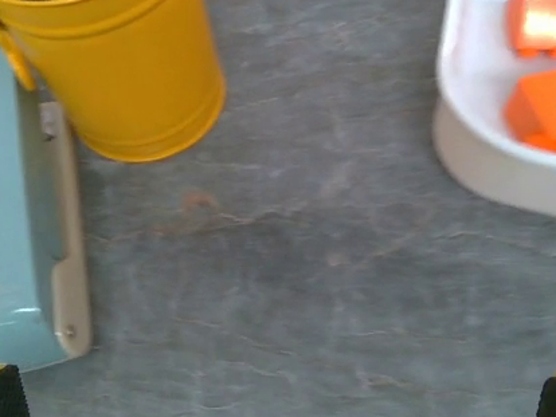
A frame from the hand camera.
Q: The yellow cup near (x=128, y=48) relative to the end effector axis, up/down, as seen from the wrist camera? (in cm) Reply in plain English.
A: In the wrist camera image, the vertical offset of the yellow cup near (x=128, y=48) from the gripper's pointing line is 3.1 cm up.
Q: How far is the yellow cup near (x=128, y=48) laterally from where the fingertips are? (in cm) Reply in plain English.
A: The horizontal offset in the image from the tool tip to the yellow cup near (x=128, y=48) is 6.6 cm to the left.
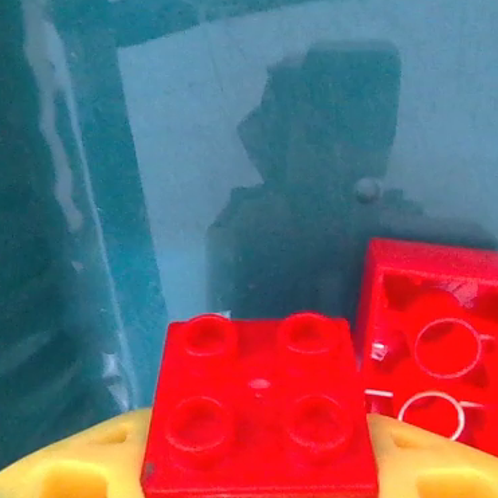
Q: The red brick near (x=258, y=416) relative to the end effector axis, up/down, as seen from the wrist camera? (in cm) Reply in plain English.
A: In the wrist camera image, the vertical offset of the red brick near (x=258, y=416) from the gripper's pointing line is 1.7 cm up.
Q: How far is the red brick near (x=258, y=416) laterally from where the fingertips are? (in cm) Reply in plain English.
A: The horizontal offset in the image from the tool tip to the red brick near (x=258, y=416) is 0.2 cm to the left.
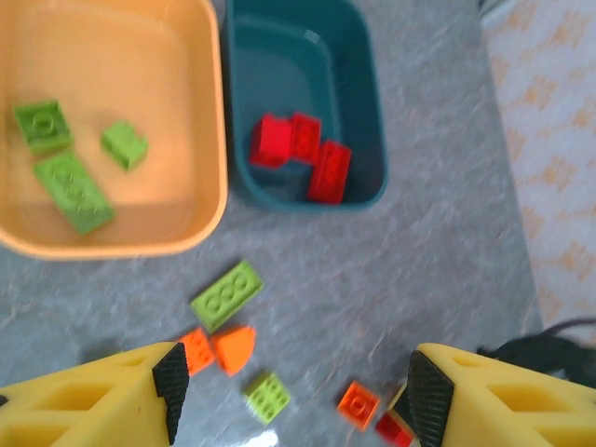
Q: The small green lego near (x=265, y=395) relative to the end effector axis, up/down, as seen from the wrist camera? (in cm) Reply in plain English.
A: In the wrist camera image, the vertical offset of the small green lego near (x=265, y=395) from the gripper's pointing line is 20.9 cm down.
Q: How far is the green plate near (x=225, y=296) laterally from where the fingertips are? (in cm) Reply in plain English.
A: The horizontal offset in the image from the tool tip to the green plate near (x=225, y=296) is 6.7 cm to the left.
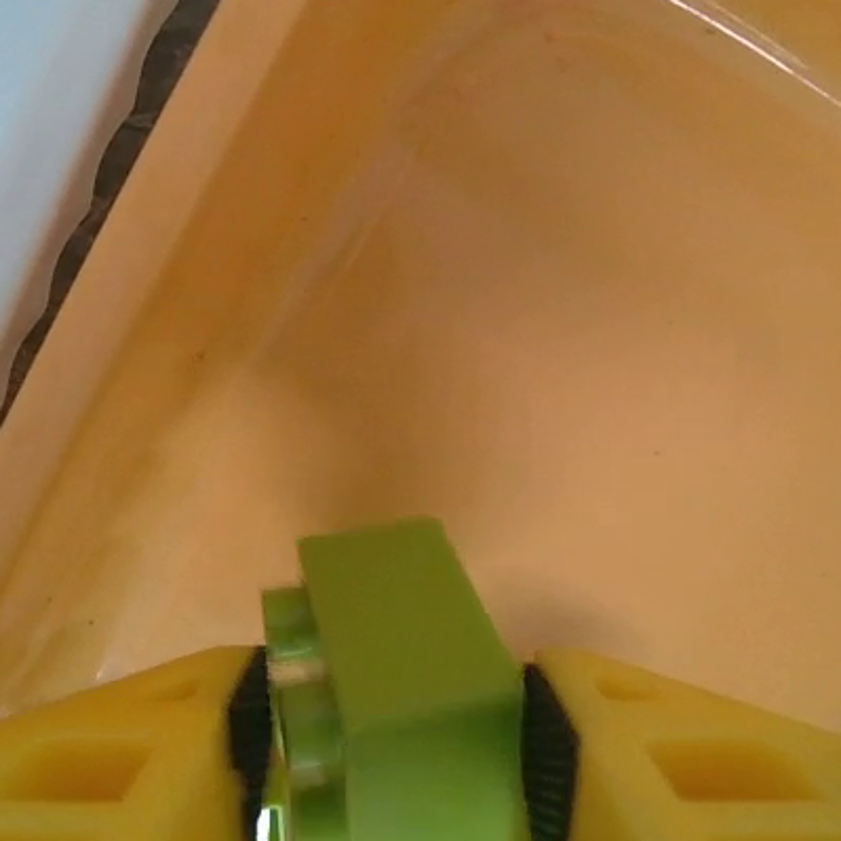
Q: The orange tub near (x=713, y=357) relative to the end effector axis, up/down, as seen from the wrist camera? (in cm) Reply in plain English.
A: In the wrist camera image, the vertical offset of the orange tub near (x=713, y=357) from the gripper's pointing line is 1.5 cm up.
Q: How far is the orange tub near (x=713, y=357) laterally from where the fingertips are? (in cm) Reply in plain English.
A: The horizontal offset in the image from the tool tip to the orange tub near (x=713, y=357) is 5.2 cm to the right.
